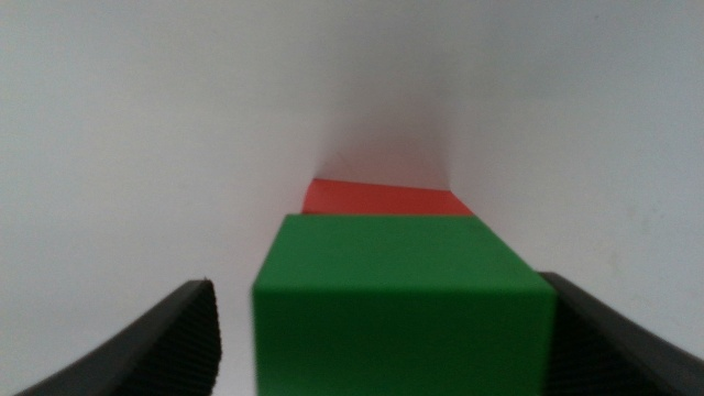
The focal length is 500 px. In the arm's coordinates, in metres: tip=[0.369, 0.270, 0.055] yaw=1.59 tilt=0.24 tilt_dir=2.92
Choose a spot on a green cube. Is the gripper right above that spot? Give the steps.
Green cube: at (402, 297)
Going straight down, the gripper lands at: (375, 334)
Offset right in the picture ≈ 0.002 m
Offset up in the picture ≈ 0.018 m
Picture right, in the arm's axes = (cos(yaw), sin(yaw)) = (cos(1.59), sin(1.59)) = (-0.019, 1.000)
Picture up, in the arm's axes = (-sin(yaw), cos(yaw)) = (-1.000, -0.019)
Move = offset right * picture right + offset up * picture up = 0.002 * (-0.019, 1.000) + 0.018 * (-1.000, -0.019) = (-0.018, 0.002) m
Goal = tip + move = (0.369, 0.270) + (-0.018, 0.002) = (0.351, 0.272) m
Distance to move = sqrt((-0.018)^2 + 0.002^2) = 0.018 m
Lined up (within 0.02 m)? 0.018 < 0.02, so yes
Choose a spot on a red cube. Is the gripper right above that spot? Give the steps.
Red cube: at (378, 198)
Going straight down, the gripper lands at: (375, 334)
Offset right in the picture ≈ 0.006 m
Offset up in the picture ≈ 0.028 m
Picture right, in the arm's axes = (cos(yaw), sin(yaw)) = (cos(1.59), sin(1.59)) = (-0.019, 1.000)
Picture up, in the arm's axes = (-sin(yaw), cos(yaw)) = (-1.000, -0.019)
Move = offset right * picture right + offset up * picture up = 0.006 * (-0.019, 1.000) + 0.028 * (-1.000, -0.019) = (-0.028, 0.005) m
Goal = tip + move = (0.369, 0.270) + (-0.028, 0.005) = (0.341, 0.275) m
Distance to move = sqrt((-0.028)^2 + 0.005^2) = 0.028 m
Lined up (within 0.02 m)? 0.028 >= 0.02, so no
